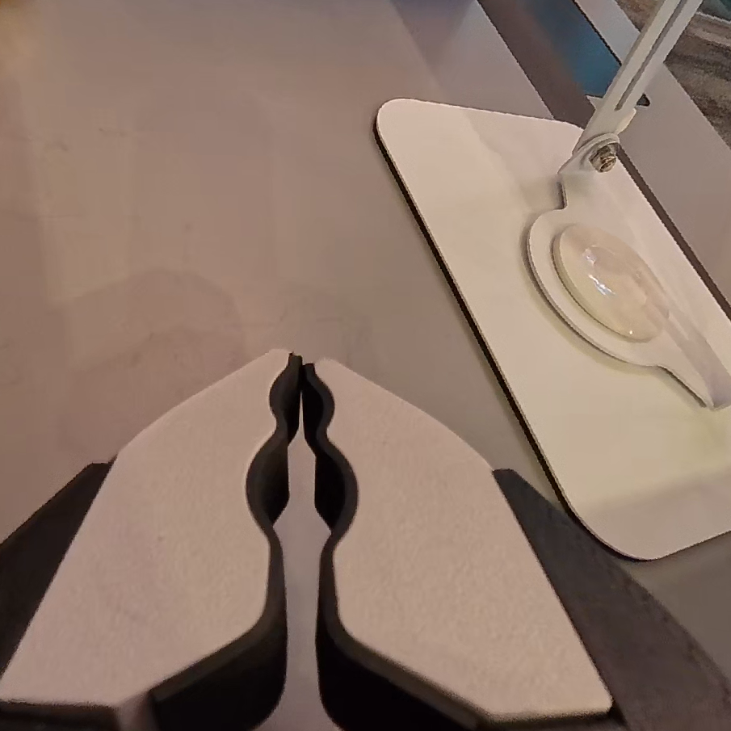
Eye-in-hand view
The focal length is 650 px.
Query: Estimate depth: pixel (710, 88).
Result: 3151 mm
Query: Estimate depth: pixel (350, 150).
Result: 283 mm
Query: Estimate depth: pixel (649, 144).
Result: 437 mm
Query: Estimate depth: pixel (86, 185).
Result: 205 mm
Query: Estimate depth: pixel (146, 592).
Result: 73 mm
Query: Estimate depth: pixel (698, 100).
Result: 3003 mm
